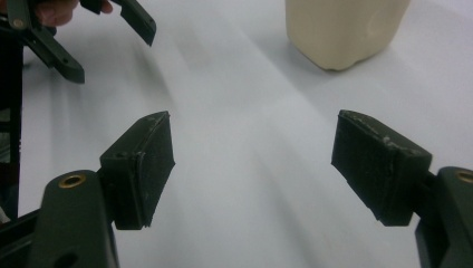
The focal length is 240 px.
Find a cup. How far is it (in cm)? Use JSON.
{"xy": [340, 30], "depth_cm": 18.4}
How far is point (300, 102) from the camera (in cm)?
21.5
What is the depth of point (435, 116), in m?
0.185
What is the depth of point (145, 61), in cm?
28.5
